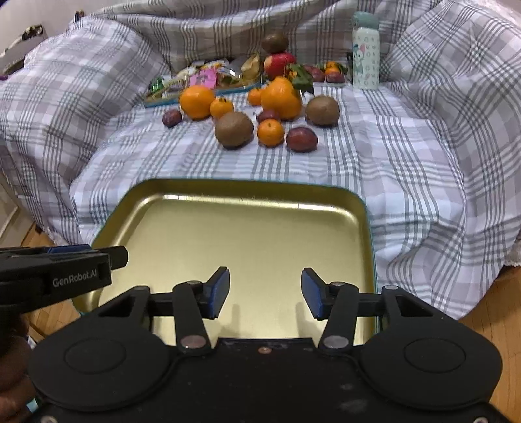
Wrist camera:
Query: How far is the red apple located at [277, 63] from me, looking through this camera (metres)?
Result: Looking through the camera, the red apple located at [277, 63] is about 0.474m away.
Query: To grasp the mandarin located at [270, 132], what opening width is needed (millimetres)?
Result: The width of the mandarin located at [270, 132] is 40mm.
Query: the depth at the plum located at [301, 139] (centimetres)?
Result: The camera sees the plum located at [301, 139] at a depth of 31.5cm.
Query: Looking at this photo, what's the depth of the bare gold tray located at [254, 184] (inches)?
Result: The camera sees the bare gold tray located at [254, 184] at a depth of 11.4in.
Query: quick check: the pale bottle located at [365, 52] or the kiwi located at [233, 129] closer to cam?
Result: Measured from the camera, the closer of the pale bottle located at [365, 52] and the kiwi located at [233, 129] is the kiwi.
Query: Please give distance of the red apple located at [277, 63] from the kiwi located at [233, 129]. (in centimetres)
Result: The segment joining the red apple located at [277, 63] and the kiwi located at [233, 129] has a length of 26.9cm.
